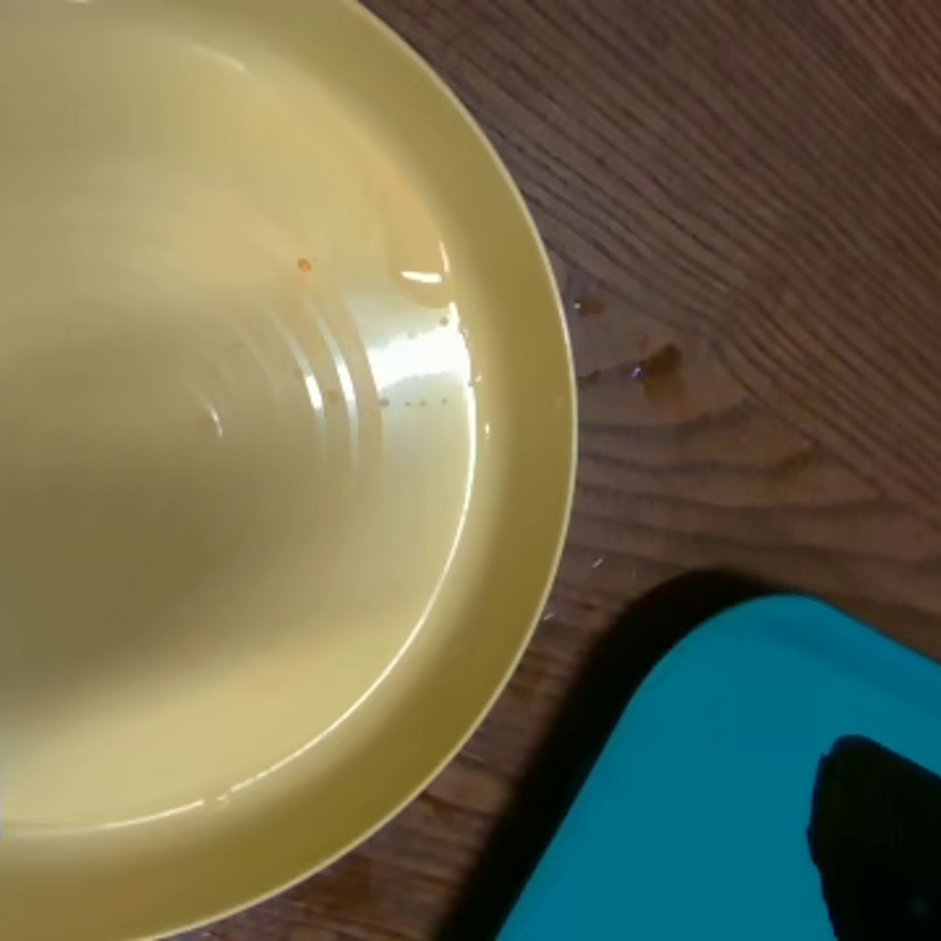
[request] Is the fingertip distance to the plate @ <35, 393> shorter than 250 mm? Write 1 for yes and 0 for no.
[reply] 1
